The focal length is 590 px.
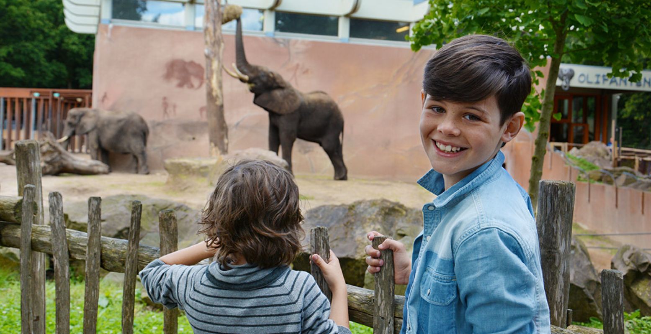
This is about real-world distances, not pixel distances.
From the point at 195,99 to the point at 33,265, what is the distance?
371 inches

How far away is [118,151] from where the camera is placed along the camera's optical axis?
1098 centimetres

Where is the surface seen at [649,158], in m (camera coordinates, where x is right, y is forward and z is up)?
(5.75, 10.45, 0.15)

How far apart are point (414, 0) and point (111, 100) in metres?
6.98

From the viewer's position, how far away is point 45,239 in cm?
286

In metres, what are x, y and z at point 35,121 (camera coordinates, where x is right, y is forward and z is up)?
(-10.14, 20.58, 1.61)

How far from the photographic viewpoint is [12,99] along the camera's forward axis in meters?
19.2

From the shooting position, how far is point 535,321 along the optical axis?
1.17 metres

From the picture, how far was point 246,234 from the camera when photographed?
154cm

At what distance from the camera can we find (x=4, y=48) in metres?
21.2

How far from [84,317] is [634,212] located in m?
8.32

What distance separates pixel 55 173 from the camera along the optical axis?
9.52m

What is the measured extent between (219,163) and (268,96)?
6.86 feet

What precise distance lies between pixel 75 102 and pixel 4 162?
513 cm

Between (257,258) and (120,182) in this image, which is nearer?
(257,258)

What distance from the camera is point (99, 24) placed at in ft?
38.6

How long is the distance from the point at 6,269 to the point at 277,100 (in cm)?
482

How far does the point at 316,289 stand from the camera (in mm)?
1625

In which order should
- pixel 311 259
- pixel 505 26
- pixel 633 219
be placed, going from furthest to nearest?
pixel 633 219 > pixel 505 26 > pixel 311 259

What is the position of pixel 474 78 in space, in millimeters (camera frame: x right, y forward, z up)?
(307, 1212, 182)

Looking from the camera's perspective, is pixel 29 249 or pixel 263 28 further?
pixel 263 28

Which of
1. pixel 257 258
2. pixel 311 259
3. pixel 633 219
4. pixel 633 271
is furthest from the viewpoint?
pixel 633 219
